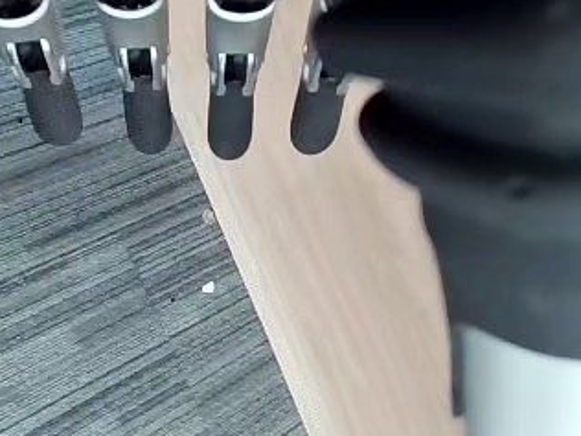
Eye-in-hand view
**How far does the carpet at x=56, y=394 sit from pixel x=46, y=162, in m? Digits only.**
0.25

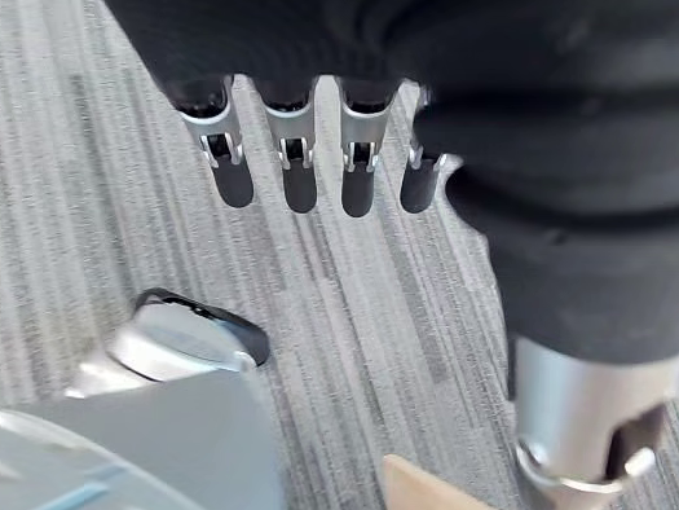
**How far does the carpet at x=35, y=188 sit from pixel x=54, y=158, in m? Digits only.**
0.05

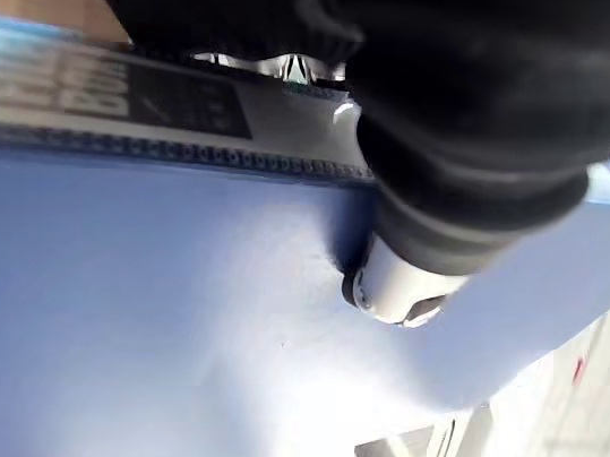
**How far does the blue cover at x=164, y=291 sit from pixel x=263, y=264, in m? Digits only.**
0.03

